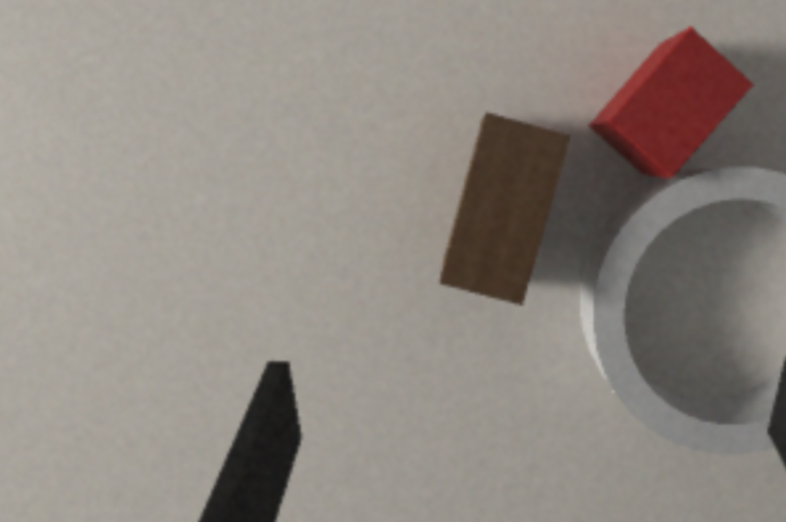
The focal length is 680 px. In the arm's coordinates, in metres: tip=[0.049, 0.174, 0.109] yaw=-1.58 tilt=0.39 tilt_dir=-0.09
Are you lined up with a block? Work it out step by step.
Block: at (502, 209)
Going straight down, the gripper lands at: (500, 282)
Gap right in the image ≈ -0.001 m
Gap up in the image ≈ 0.030 m
Image right, in the arm's axes = (cos(yaw), sin(yaw)) = (cos(-1.58), sin(-1.58)) = (-0.009, -1.000)
Image up, in the arm's axes = (-sin(yaw), cos(yaw)) = (1.000, -0.009)
Move = gap right * image right + gap up * image up = -0.001 * (-0.009, -1.000) + 0.030 * (1.000, -0.009) = (0.030, 0.001) m
New position = tip + move = (0.049, 0.174) + (0.030, 0.001) = (0.079, 0.175) m
Distance to move = sqrt(0.030^2 + 0.001^2) = 0.030 m
Lined up (within 0.02 m)? 0.030 >= 0.02, so no
